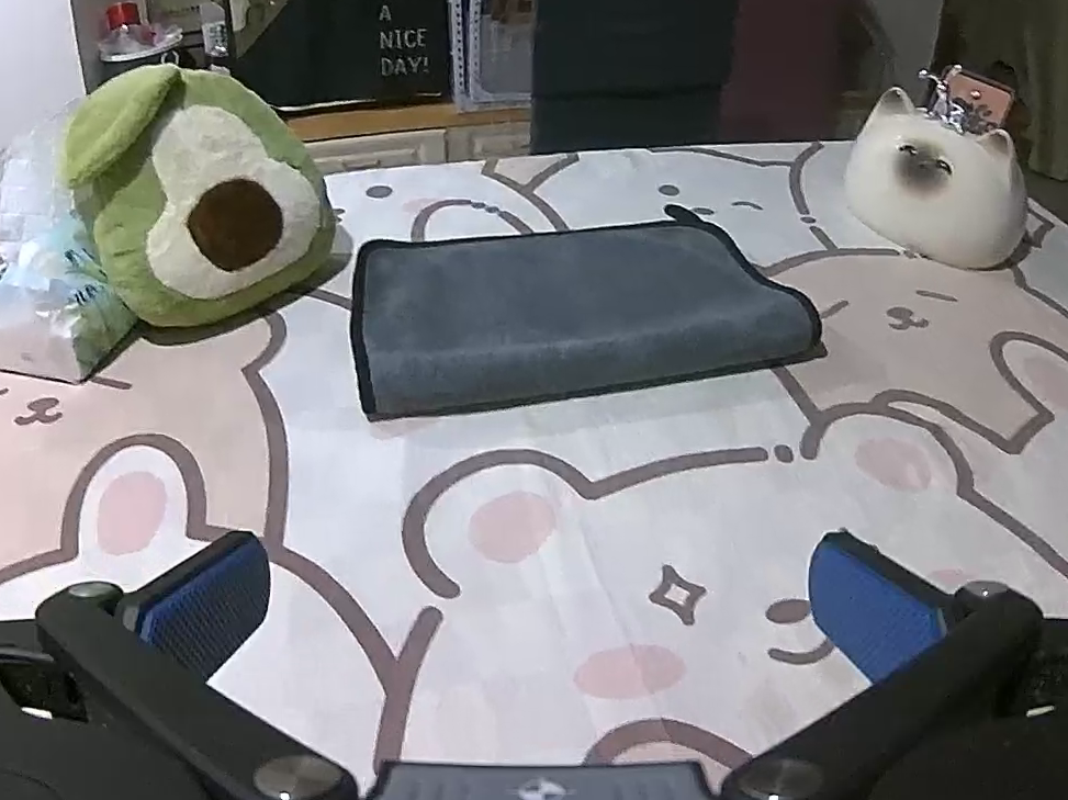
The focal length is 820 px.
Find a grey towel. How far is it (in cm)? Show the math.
Location: (575, 312)
Opposite edges: (350, 334), (784, 285)
Size in the image = sqrt((784 - 350)^2 + (334 - 285)^2) = 437 px
Actual size ≈ 30.6 cm
Distance = focal length * actual size / size in the image = 820 * 30.6 / 437 = 57.4 cm
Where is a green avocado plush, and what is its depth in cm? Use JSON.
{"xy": [202, 207], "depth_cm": 51.7}
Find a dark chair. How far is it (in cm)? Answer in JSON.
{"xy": [636, 43], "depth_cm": 134.9}
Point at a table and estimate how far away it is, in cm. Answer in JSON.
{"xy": [542, 493], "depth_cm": 43.8}
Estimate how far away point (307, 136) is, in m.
2.17
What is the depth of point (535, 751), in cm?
31.6
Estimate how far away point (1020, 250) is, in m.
0.67
